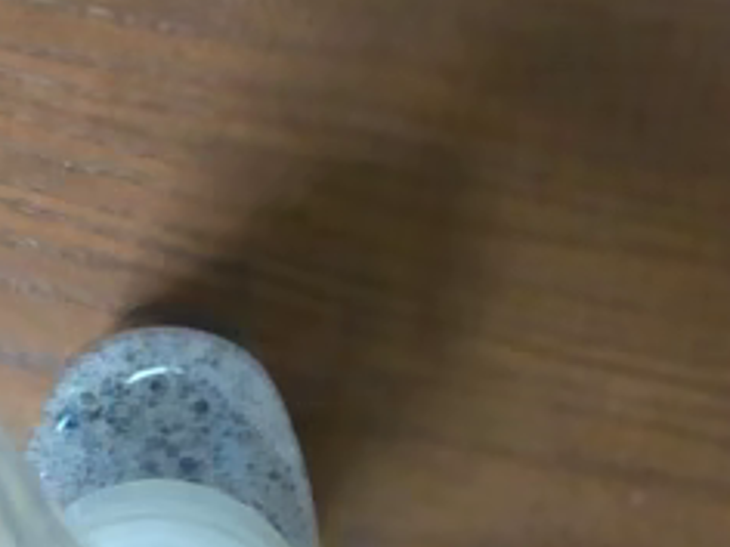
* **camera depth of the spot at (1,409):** 22.8 cm
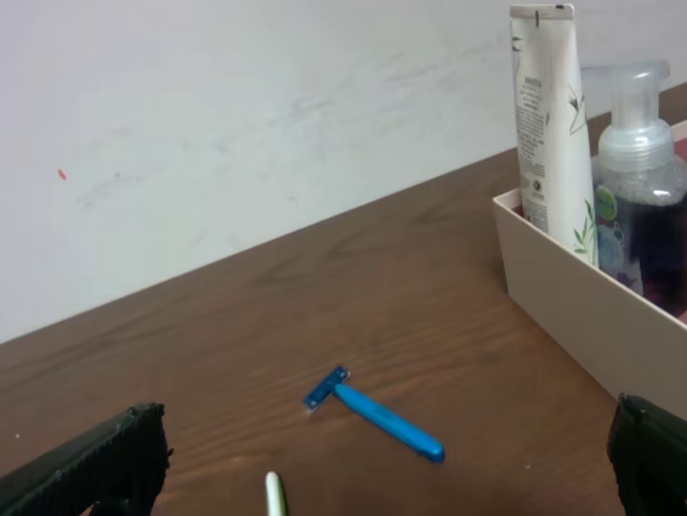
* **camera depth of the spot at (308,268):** 53.2 cm
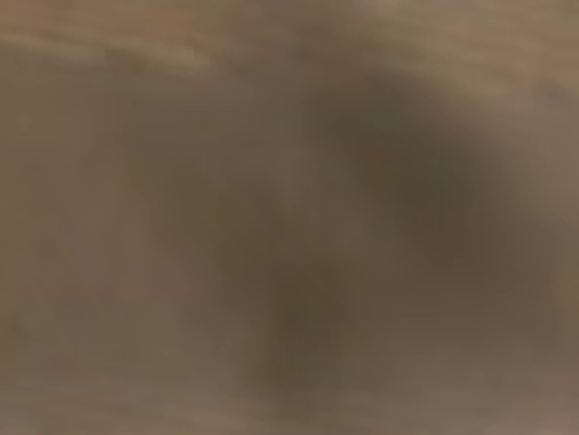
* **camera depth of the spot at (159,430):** 39.4 cm
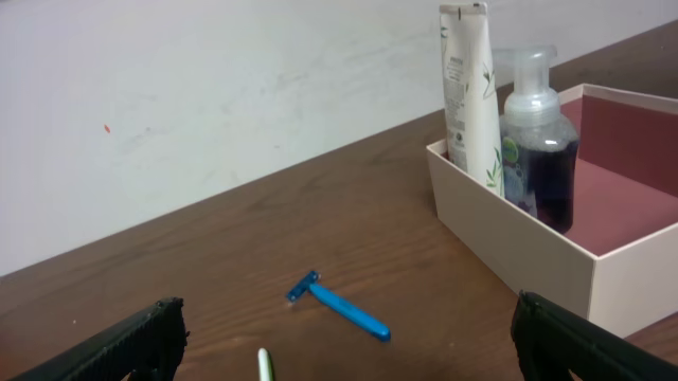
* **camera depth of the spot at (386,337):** 27.4 cm
